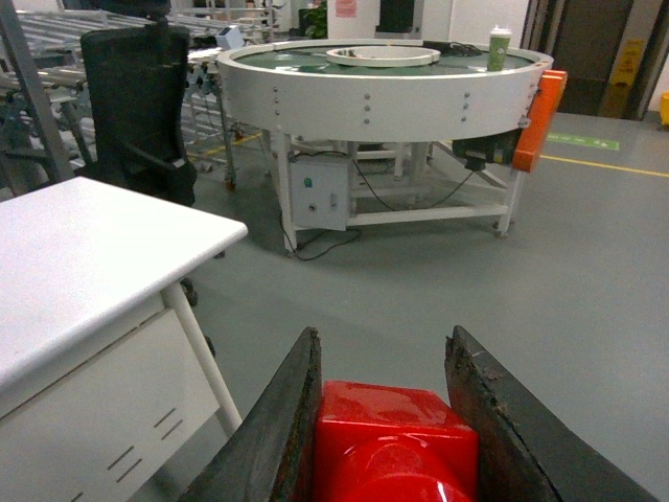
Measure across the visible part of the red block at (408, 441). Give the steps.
Physical size ≈ 3.1 cm
Edges: (316, 441), (478, 441)
Size in the image = 478 − 316 = 162 px
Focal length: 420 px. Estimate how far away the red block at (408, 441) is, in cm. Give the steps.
Depth = focal length × physical size ÷ size in the image = 420 × 3.1 ÷ 162 = 8.0 cm
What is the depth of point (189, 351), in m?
0.833
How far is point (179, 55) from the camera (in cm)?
151.6
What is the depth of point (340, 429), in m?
0.076
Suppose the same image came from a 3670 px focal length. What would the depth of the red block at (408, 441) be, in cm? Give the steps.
Depth = focal length × physical size ÷ size in the image = 3670 × 3.1 ÷ 162 = 70.2 cm
